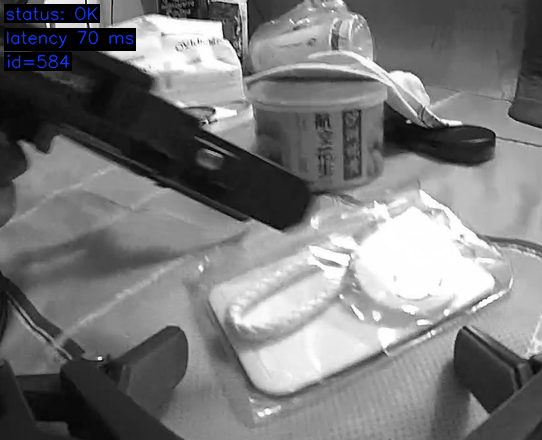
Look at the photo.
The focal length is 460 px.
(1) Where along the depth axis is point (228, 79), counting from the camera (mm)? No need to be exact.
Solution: 450 millimetres.
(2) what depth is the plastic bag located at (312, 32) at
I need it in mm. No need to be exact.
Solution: 545 millimetres.
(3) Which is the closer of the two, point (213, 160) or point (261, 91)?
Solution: Point (213, 160).
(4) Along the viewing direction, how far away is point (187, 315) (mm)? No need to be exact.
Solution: 187 millimetres.
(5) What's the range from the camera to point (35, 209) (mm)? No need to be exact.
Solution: 295 millimetres.
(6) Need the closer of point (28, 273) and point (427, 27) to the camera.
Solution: Point (28, 273).
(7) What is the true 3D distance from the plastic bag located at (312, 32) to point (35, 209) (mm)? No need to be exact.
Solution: 398 millimetres.
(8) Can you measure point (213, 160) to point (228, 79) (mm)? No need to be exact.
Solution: 301 millimetres.
